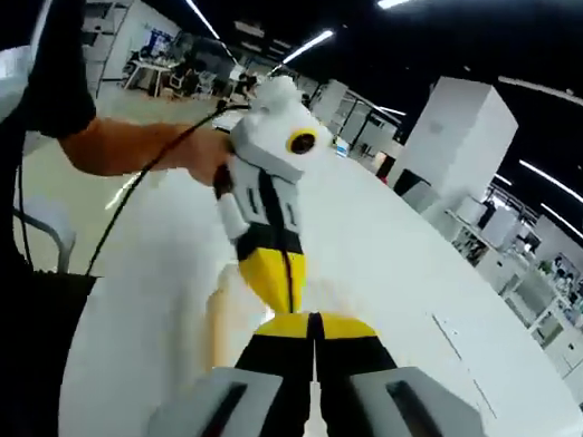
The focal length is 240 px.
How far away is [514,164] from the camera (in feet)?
10.12

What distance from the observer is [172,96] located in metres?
4.51

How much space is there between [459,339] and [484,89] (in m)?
3.33

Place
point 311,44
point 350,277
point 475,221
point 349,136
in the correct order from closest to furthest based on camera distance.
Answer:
1. point 350,277
2. point 475,221
3. point 311,44
4. point 349,136

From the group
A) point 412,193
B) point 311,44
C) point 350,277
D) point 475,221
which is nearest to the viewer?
point 350,277

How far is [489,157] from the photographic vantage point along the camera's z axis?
236.7 centimetres

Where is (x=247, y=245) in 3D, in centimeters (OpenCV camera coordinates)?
(-3.5, 2.1, 18.2)

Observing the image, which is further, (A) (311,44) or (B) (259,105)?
(A) (311,44)

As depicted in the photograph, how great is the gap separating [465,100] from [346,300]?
343.1 cm

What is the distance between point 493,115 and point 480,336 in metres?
3.24

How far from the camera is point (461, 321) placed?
0.42m

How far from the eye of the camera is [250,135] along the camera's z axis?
0.670 ft

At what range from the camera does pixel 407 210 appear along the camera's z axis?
3.870ft

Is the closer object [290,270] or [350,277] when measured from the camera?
[290,270]

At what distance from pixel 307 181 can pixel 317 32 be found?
481.7 cm

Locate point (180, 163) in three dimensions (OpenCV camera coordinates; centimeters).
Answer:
(-12.3, -5.9, 23.3)

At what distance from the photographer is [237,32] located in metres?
4.74

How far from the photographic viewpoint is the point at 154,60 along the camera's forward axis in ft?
13.89

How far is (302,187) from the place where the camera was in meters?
0.75

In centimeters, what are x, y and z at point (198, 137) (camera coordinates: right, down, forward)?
(-9.9, -8.3, 22.4)

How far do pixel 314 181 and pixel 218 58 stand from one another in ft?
20.15

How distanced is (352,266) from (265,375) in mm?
431

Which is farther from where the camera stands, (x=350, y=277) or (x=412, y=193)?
(x=412, y=193)
